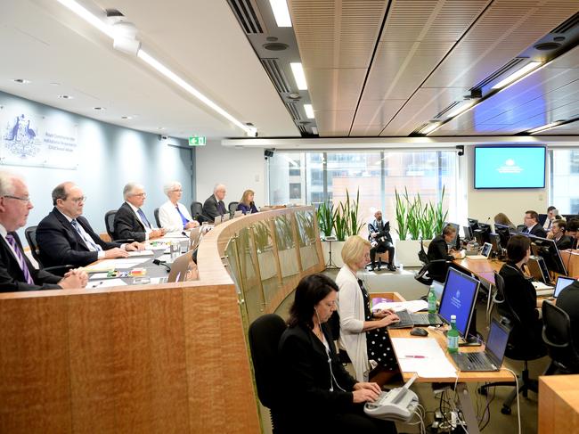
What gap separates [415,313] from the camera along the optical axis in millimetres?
3885

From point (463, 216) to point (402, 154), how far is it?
94.3 inches

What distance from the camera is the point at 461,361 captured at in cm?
280

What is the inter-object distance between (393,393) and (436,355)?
563mm

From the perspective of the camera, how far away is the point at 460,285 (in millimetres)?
3287

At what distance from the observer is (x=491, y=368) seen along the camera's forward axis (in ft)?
8.83

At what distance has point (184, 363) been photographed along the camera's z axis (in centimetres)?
147

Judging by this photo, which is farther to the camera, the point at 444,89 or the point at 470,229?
the point at 470,229

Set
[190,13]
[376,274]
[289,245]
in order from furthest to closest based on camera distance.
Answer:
1. [376,274]
2. [289,245]
3. [190,13]

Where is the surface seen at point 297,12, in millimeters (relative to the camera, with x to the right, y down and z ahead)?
(56, -1521, 3672)

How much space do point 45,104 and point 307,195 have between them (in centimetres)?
818

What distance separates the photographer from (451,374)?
2656 millimetres

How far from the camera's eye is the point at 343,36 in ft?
14.0

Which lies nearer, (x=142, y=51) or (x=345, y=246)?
(x=345, y=246)

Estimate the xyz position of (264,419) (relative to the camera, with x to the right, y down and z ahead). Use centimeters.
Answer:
(-20, 157, 382)

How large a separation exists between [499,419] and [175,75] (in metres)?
4.67

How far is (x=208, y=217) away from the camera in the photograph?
338 inches

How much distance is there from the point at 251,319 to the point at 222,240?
4.80 ft

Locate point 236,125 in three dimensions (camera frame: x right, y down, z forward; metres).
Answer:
(-1.09, -1.89, 10.12)

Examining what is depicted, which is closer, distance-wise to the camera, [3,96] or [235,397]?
[235,397]

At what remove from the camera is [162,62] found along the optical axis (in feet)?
16.8

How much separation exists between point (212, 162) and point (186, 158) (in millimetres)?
674

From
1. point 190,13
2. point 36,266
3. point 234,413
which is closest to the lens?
point 234,413
